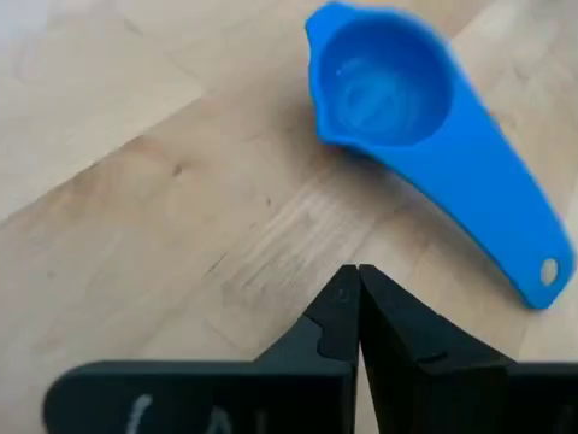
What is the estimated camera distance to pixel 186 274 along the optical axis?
106 millimetres

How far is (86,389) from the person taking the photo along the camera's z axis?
0.037 meters

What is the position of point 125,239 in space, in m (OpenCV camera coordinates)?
(-0.043, 0.006, 0.105)

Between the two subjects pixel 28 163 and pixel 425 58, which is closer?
pixel 28 163

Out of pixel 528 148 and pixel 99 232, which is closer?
pixel 99 232

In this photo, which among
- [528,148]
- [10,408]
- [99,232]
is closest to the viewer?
[10,408]

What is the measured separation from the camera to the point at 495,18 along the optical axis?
0.228 meters

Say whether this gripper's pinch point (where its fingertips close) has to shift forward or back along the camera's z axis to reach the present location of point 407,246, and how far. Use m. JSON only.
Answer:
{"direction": "forward", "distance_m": 0.023}

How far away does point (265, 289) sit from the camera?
0.361 feet

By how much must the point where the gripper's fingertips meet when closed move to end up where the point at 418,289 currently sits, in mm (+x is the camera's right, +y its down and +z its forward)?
(24, 4, 17)

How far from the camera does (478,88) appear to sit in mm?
188

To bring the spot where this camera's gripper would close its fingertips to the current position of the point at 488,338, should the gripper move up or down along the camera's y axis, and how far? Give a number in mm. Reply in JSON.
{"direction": "down", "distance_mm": 20}

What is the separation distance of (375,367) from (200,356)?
43 millimetres

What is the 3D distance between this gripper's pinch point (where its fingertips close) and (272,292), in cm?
2.3

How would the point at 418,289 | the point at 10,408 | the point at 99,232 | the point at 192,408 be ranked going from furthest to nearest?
the point at 418,289 → the point at 99,232 → the point at 10,408 → the point at 192,408

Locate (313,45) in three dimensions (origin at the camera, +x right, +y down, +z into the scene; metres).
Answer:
(0.008, -0.057, 0.128)

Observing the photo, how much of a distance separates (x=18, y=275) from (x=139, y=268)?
0.026m

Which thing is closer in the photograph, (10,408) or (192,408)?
(192,408)

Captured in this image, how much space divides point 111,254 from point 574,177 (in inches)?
8.01

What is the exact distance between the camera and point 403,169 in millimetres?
126

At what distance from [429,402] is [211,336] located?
62mm

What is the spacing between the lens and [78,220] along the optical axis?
104mm

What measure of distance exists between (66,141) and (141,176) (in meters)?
0.022

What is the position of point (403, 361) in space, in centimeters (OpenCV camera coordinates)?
(1.9, 2.4, 6.2)

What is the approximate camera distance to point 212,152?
0.411 feet

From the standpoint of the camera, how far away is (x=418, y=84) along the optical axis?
138 mm

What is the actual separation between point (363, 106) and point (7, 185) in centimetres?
10.7
